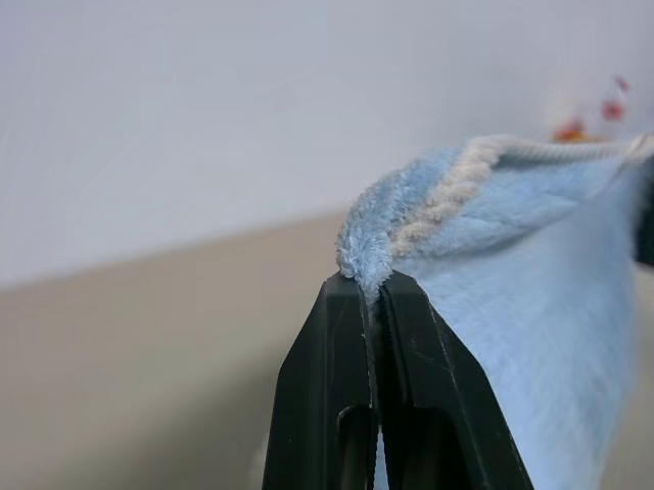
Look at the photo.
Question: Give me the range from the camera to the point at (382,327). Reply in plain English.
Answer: The depth of the point at (382,327) is 78mm.

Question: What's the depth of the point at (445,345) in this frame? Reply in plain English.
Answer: The z-distance from the camera to the point at (445,345) is 69mm.

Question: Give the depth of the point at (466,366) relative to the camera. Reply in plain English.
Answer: The z-distance from the camera to the point at (466,366) is 66mm.

